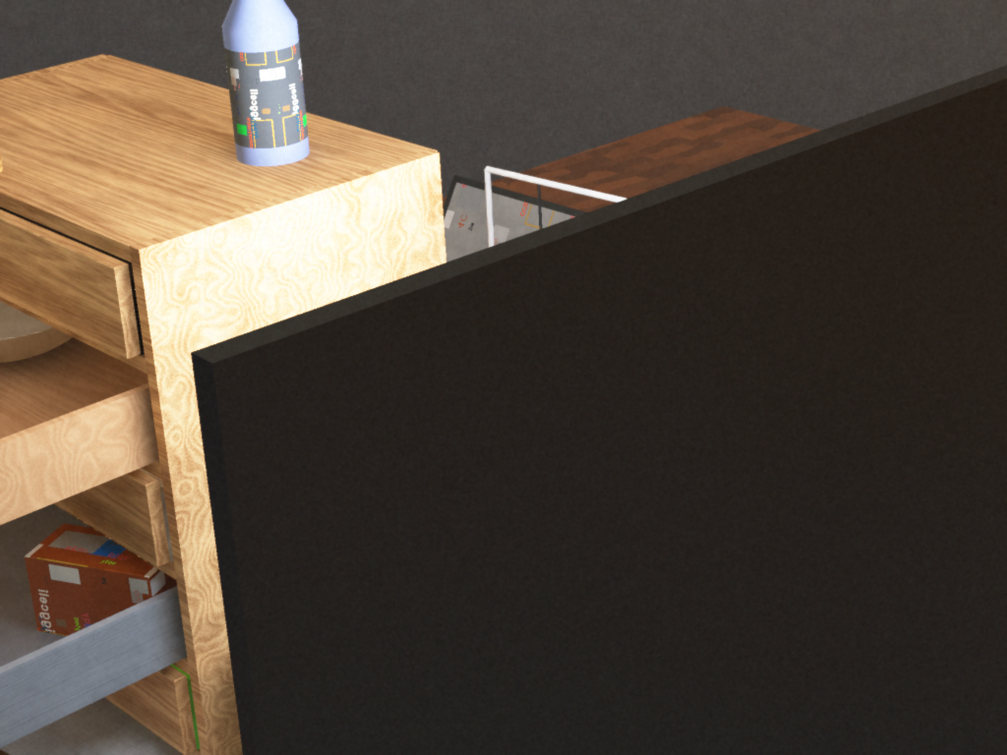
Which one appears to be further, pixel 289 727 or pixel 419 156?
pixel 419 156

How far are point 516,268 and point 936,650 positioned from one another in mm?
608

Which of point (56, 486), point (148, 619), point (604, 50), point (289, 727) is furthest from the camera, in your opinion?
point (604, 50)

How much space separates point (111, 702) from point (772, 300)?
0.76 metres

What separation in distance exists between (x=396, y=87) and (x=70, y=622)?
2.89 meters

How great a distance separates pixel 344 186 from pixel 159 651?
402 millimetres

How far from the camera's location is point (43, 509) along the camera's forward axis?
69.61 inches

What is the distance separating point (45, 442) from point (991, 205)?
2.329ft

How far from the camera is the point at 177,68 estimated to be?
4252mm

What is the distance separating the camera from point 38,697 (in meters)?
1.44

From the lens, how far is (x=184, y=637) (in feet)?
4.99

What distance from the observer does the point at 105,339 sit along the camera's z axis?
142.0 centimetres

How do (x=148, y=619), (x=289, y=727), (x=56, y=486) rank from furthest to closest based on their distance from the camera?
(x=148, y=619), (x=56, y=486), (x=289, y=727)

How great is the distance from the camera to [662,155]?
2.99m

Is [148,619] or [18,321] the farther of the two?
[18,321]

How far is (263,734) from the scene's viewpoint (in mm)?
1025

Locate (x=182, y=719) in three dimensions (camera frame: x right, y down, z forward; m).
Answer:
(-0.264, 0.281, 1.542)

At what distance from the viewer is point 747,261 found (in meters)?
1.18

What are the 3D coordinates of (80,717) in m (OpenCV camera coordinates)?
(-0.370, 0.297, 1.639)

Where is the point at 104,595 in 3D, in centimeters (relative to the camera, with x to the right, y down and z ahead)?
(-32.5, 17.7, 152.5)

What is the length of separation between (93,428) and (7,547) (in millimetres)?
355

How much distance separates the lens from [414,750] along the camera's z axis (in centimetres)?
110.9

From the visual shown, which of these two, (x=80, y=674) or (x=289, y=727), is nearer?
(x=289, y=727)
